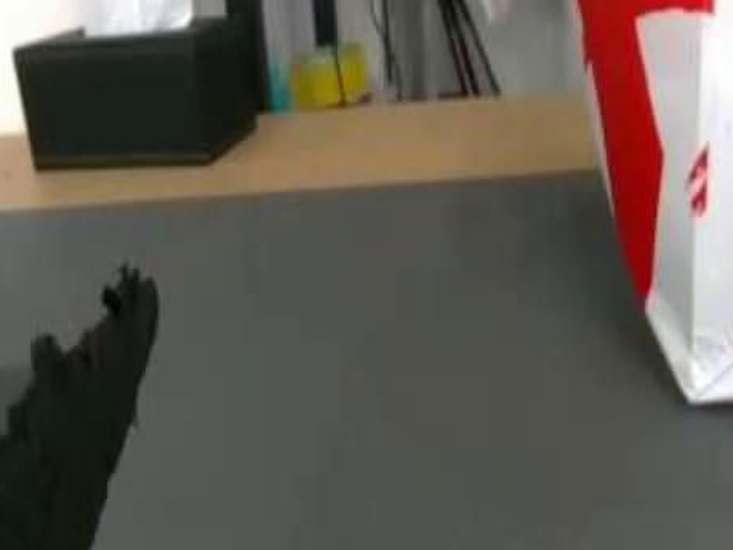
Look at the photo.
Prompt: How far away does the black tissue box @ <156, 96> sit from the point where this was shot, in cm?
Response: 75.6 cm.

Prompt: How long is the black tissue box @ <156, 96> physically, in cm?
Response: 22.5 cm.

